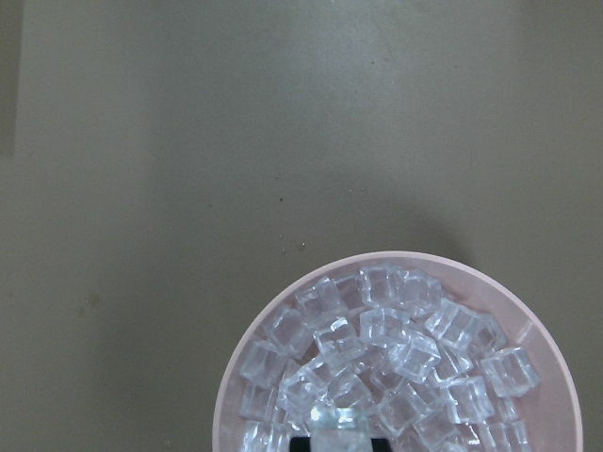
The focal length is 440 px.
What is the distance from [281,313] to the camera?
10.02 inches

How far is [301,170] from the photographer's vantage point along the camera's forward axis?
341 millimetres

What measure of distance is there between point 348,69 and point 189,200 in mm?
162

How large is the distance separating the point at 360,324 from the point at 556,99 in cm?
24.3

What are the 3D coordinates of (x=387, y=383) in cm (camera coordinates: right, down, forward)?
(5.6, 10.5, 28.8)

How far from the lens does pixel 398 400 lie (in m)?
0.287

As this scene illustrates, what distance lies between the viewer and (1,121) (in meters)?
0.340

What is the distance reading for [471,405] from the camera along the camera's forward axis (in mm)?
273

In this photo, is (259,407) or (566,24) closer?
(259,407)

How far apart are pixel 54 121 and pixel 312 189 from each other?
209 mm

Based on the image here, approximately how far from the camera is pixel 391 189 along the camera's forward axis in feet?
1.118

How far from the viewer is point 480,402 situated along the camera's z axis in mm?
272

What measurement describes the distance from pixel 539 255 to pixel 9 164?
0.419 meters

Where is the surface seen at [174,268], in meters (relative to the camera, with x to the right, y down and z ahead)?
(-0.099, 0.034, 0.336)

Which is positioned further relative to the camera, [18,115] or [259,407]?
[18,115]

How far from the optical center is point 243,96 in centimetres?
34.3

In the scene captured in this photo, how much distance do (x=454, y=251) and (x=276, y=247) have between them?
13.9 centimetres

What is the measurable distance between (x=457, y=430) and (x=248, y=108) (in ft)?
0.891

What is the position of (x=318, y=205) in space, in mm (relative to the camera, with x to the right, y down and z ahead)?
(13, -15, 340)

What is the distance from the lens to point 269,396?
270mm

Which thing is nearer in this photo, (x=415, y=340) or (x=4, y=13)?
(x=415, y=340)
